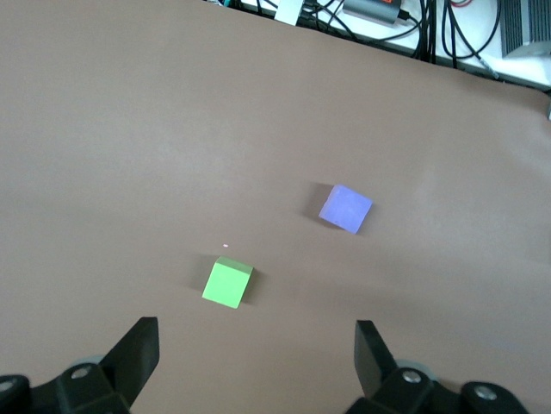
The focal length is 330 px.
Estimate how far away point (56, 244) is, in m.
0.586
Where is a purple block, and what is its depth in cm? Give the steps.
Pixel: (345, 209)
Edges: (327, 199), (363, 218)
Size in pixels = sqrt((363 - 327)^2 + (218 - 199)^2) = 41 px
Physical size: about 6.4 cm
Depth = focal length * physical size / size in pixels = 330 * 6.4 / 41 = 51.5 cm
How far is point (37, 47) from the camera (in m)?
0.575
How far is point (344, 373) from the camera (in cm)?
59.5
